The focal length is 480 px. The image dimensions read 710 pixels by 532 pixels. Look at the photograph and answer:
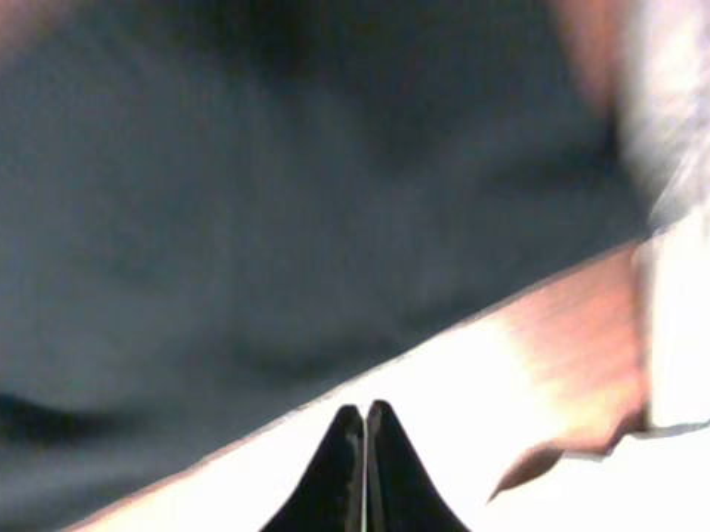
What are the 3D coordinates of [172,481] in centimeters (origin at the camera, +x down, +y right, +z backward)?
(8.3, -7.1, -18.6)

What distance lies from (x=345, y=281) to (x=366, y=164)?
3.7 centimetres

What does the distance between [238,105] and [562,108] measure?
84 mm

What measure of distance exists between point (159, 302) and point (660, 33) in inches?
5.99

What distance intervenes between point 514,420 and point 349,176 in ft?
0.38

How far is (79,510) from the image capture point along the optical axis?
191 millimetres

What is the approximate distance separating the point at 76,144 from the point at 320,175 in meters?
0.06

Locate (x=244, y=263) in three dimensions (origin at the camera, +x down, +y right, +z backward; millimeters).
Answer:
(-1, -32, -142)

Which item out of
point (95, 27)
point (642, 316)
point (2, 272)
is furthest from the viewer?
point (642, 316)

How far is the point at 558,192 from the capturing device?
0.14m

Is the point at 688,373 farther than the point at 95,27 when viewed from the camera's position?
Yes

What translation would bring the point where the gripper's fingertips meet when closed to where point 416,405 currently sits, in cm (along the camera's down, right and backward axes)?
(1.7, 2.1, -8.1)

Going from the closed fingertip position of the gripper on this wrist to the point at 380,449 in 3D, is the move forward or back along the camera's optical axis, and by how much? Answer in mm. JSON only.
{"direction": "back", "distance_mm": 23}

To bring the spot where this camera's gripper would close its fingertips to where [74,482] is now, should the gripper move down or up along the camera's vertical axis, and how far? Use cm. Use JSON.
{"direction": "down", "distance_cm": 4.8}

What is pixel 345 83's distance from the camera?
0.12 meters

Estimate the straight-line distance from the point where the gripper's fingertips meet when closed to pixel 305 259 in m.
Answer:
0.06

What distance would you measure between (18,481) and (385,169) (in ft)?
0.58

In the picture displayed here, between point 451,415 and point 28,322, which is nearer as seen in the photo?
point 28,322

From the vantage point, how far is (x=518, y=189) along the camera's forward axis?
136mm

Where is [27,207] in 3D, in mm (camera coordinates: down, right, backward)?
(-16, -88, -129)

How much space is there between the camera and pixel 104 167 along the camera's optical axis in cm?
12.5

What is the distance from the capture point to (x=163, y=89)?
0.12 metres

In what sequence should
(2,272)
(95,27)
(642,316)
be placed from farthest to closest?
(642,316)
(2,272)
(95,27)

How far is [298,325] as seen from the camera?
154 mm

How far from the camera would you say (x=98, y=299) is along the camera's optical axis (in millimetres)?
145

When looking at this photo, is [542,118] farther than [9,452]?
No

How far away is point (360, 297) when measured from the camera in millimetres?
151
